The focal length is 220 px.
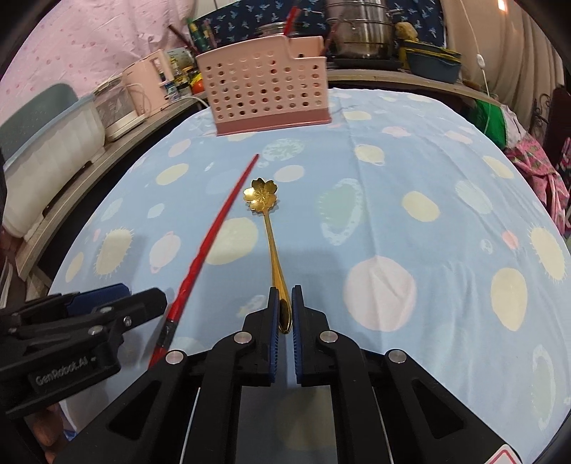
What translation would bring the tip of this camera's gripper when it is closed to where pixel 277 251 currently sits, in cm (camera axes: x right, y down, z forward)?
(-0.8, -2.9, 2.2)

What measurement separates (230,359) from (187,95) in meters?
1.108

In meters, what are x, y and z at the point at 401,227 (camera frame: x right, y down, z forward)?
(0.083, -0.009, 0.145)

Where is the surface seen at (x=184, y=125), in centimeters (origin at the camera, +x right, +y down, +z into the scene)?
(-24.2, -27.0, 43.3)

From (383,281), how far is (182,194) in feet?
0.715

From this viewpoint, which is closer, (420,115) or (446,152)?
(446,152)

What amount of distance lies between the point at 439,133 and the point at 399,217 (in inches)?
8.41

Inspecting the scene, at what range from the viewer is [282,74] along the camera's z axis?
0.241 metres

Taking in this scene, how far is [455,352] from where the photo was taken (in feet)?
0.273

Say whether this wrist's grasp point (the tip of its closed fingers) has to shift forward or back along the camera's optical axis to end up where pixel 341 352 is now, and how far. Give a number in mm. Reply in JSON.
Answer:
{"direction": "back", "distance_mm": 60}

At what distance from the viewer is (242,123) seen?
0.301 metres

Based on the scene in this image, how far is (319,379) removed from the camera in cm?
6.5

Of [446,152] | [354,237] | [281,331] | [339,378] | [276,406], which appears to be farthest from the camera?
[446,152]

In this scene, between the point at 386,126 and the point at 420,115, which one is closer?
the point at 386,126

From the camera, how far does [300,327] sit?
8.5 cm

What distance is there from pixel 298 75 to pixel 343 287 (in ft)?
0.922

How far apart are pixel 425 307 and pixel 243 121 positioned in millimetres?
326

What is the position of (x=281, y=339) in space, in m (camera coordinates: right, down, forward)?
(-0.003, 0.053, 0.111)

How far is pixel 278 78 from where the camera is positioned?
9.69 inches

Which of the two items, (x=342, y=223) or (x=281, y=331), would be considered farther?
(x=342, y=223)

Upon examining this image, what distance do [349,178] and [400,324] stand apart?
5.25 inches

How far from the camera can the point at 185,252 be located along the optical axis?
0.166 metres

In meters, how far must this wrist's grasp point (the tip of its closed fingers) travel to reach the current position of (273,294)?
0.024

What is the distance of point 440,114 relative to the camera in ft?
0.986

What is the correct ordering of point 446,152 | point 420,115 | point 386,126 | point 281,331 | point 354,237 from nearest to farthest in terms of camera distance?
point 281,331 → point 354,237 → point 446,152 → point 386,126 → point 420,115

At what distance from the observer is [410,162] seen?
193mm

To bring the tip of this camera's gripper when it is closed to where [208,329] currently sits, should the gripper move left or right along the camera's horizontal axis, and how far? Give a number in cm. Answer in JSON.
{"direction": "left", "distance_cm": 4.9}
